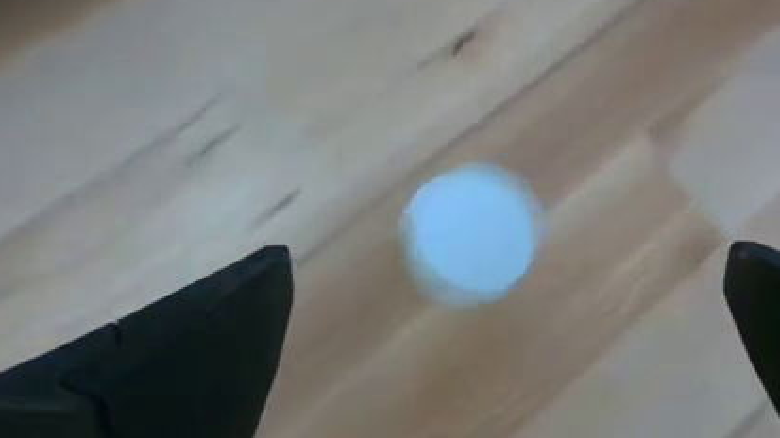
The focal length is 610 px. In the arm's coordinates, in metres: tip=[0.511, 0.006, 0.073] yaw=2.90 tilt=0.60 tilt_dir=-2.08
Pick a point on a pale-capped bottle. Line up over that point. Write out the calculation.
Pale-capped bottle: at (471, 235)
Where the gripper would land: (493, 276)
Error right in the image ≈ -0.004 m
Error up in the image ≈ 0.008 m
Image right, in the arm's axes = (cos(yaw), sin(yaw)) = (cos(2.90), sin(2.90)) = (-0.971, 0.239)
Image up, in the arm's axes = (-sin(yaw), cos(yaw)) = (-0.239, -0.971)
Move = error right × image right + error up × image up = -0.004 × (-0.971, 0.239) + 0.008 × (-0.239, -0.971) = (0.002, -0.009) m
Goal = tip + move = (0.511, 0.006) + (0.002, -0.009) = (0.513, -0.003) m
Distance to move = √(0.002² + (-0.009)²) = 0.009 m
Lined up to begin with (within 0.02 m)? 0.009 < 0.02, so yes
